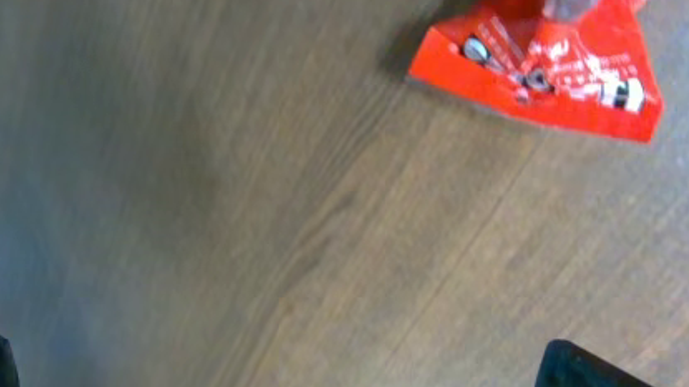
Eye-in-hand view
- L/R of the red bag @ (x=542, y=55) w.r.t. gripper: right
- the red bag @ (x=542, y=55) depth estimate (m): 0.25
